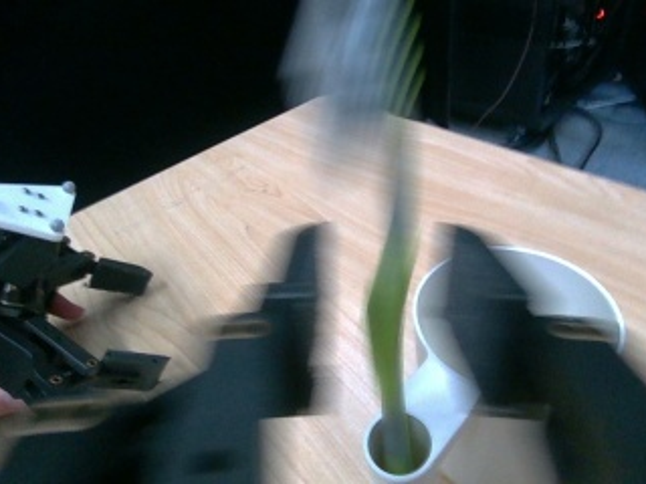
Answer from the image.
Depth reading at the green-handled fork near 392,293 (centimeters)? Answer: Roughly 9.8 cm.
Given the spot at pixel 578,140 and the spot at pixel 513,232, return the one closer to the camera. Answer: That's the spot at pixel 513,232.
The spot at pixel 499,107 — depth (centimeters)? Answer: It's 158.1 cm away.
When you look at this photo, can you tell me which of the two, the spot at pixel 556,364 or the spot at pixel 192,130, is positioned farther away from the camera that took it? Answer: the spot at pixel 192,130
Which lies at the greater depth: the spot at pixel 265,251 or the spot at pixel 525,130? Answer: the spot at pixel 525,130
